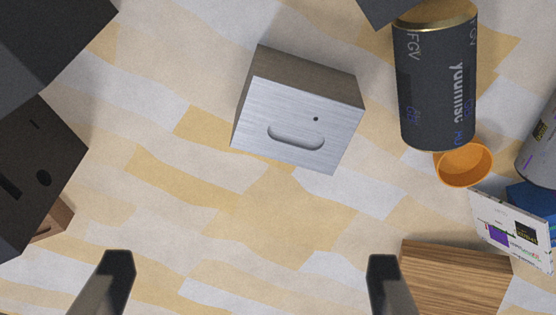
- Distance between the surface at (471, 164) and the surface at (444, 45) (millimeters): 180 millimeters
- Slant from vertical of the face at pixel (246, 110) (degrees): 90 deg
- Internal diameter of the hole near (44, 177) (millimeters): 16 millimeters
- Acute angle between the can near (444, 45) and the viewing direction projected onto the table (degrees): 14 deg
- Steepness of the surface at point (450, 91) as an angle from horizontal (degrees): 7 deg
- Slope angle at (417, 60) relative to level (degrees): 36 deg
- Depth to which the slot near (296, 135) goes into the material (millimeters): 5 millimeters
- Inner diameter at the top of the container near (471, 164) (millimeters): 52 millimeters
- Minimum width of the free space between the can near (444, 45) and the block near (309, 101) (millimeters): 33 millimeters
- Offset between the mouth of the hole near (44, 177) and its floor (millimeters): 10 millimeters
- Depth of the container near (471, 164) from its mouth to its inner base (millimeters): 19 millimeters
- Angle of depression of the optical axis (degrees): 56 deg
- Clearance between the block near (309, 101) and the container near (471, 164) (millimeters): 108 millimeters
